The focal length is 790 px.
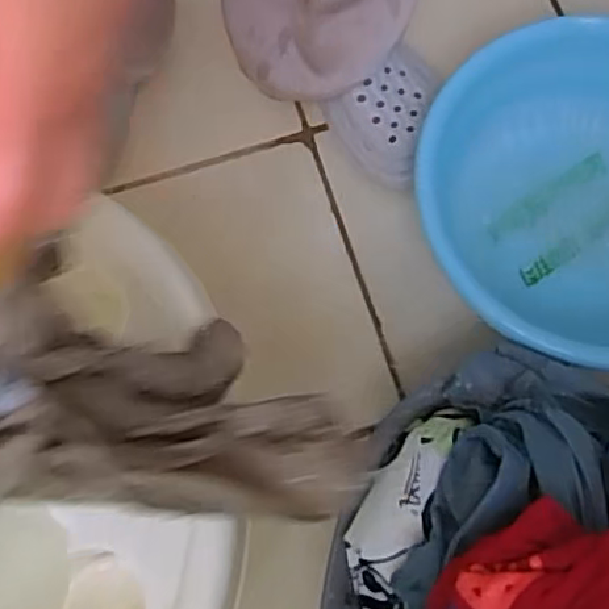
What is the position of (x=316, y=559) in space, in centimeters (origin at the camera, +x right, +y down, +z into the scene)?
(1.1, 21.3, 68.1)

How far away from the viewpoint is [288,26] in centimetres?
76.5

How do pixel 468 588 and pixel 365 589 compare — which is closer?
pixel 468 588

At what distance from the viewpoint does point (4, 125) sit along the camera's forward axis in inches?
8.45

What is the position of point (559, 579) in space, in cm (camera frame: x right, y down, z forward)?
(13.2, 14.1, 41.0)

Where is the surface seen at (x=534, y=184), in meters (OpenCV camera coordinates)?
(0.223, -0.116, 0.749)

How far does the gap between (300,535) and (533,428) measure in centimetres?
25.6

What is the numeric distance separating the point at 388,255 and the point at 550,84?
0.740 ft

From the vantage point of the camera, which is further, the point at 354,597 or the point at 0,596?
the point at 0,596

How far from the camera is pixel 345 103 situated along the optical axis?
743mm

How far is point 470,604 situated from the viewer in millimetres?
424

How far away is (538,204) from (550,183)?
0.02 meters

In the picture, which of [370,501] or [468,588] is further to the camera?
[370,501]

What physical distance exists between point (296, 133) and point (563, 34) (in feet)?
0.90

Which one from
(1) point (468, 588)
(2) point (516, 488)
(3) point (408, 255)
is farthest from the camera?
(3) point (408, 255)

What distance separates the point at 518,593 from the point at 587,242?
16.17 inches

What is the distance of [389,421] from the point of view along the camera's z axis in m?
0.60

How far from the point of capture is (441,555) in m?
0.50

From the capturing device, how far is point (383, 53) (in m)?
0.72

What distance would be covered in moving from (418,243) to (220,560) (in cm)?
38.6

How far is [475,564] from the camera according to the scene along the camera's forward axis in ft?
1.44

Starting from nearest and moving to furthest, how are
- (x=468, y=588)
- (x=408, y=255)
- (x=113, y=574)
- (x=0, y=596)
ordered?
(x=468, y=588)
(x=113, y=574)
(x=0, y=596)
(x=408, y=255)

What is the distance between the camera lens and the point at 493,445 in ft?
1.67
